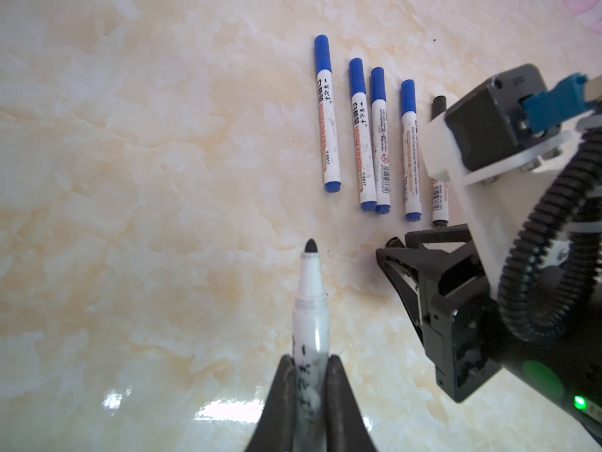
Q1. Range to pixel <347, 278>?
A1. 8.3 inches

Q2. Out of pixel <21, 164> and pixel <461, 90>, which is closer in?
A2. Pixel <21, 164>

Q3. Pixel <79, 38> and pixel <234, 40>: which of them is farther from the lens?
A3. Pixel <234, 40>

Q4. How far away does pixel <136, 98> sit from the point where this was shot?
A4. 7.3 inches

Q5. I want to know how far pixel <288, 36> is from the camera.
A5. 9.2 inches

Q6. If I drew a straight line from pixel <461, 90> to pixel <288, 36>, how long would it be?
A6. 8.5 inches

